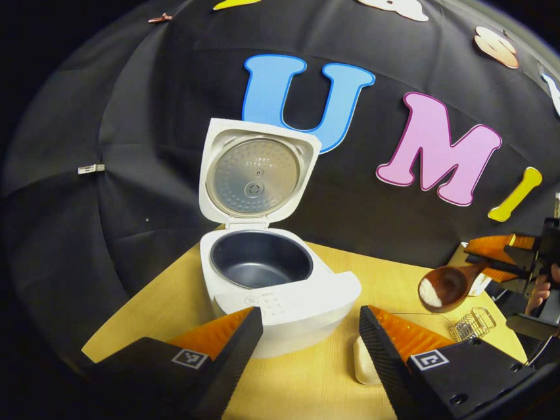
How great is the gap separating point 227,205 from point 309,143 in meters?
0.23

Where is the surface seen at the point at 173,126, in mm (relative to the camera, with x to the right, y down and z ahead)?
(-358, -307, 581)

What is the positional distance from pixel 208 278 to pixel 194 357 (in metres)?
0.26

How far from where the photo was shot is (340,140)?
0.50 meters

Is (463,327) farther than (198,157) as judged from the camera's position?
No

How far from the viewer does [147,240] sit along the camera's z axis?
2.342ft

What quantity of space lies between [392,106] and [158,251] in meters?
0.98

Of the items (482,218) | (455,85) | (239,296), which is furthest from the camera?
(482,218)

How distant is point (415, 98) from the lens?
0.37 meters

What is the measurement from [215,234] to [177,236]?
47.1 centimetres

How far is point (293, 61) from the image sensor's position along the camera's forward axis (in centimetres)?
40.7

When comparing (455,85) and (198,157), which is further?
(198,157)

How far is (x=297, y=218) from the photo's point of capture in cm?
68.5

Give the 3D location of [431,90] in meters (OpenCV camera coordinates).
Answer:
(0.362, -0.355, 0.345)

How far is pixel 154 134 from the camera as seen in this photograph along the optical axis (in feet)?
1.95

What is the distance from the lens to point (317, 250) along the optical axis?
0.73m

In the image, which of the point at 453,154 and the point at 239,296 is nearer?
the point at 239,296

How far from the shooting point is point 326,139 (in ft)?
1.66

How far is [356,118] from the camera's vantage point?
0.46 m

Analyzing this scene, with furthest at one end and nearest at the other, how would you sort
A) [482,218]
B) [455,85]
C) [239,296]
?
[482,218] → [455,85] → [239,296]

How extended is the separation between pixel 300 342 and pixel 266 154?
400 mm

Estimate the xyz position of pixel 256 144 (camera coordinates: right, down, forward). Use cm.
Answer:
(-4.9, -14.3, 38.7)

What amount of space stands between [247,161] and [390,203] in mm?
432
